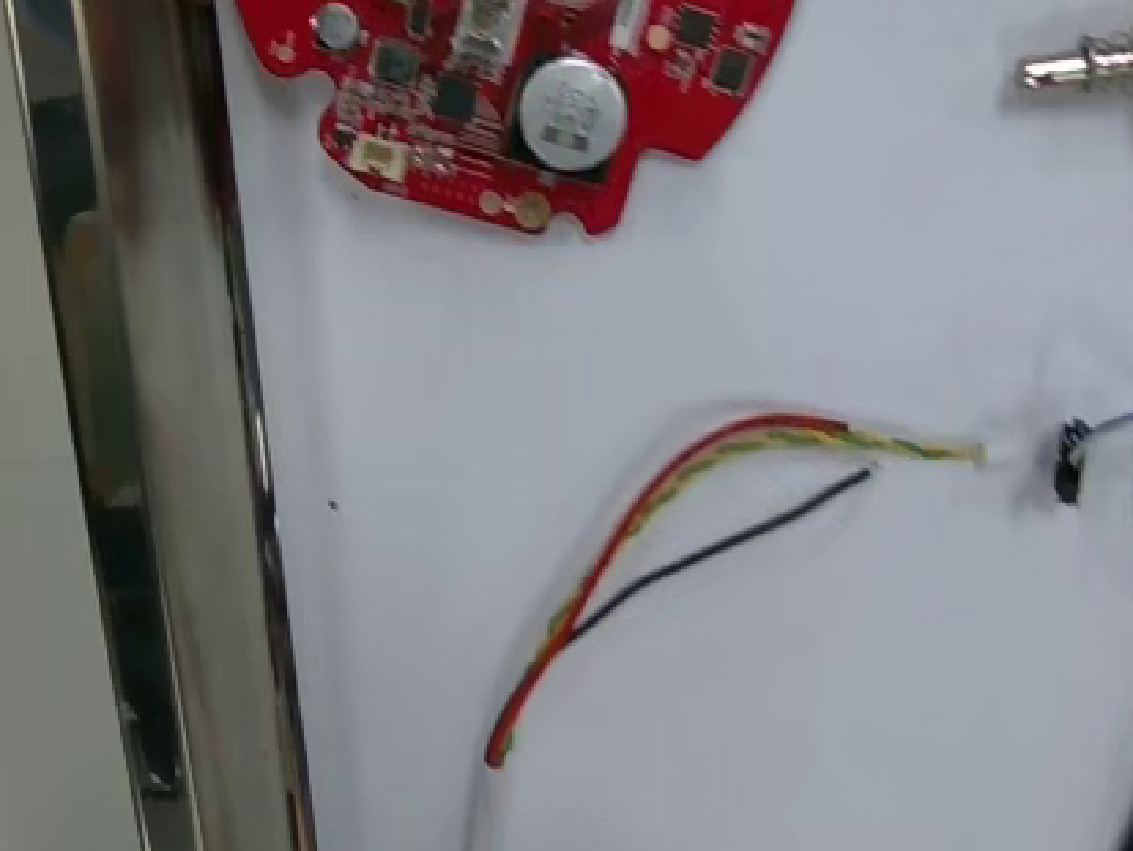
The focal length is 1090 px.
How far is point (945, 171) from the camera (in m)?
0.18
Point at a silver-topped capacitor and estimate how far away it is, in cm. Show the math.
Location: (562, 113)
Edge pixels: (571, 56), (571, 173)
Size in pixels = 173 − 56 = 117 px
Real size ≈ 1.6 cm
Distance from the camera = focal length × real size / size in pixels = 1090 × 1.6 / 117 = 14.9 cm
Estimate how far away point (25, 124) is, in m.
0.16
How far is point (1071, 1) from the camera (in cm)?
17.0
